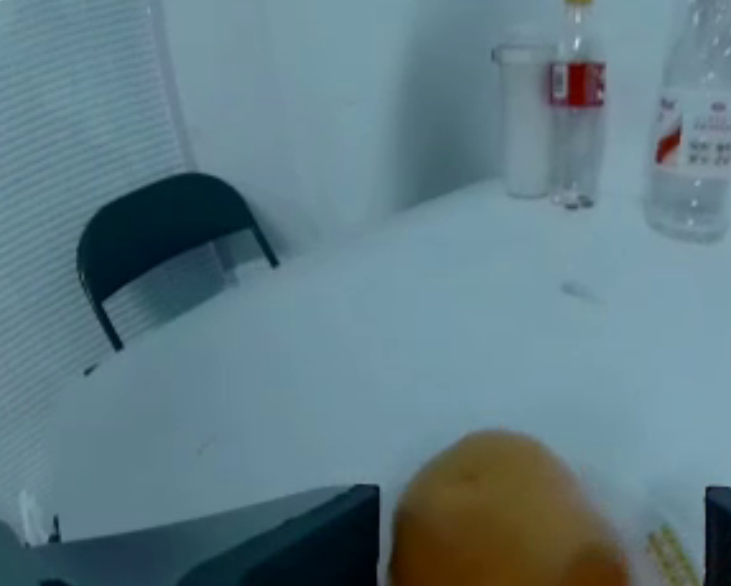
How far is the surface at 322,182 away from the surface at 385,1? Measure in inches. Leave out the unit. 21.2
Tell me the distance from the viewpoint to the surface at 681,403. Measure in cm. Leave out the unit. 16.2
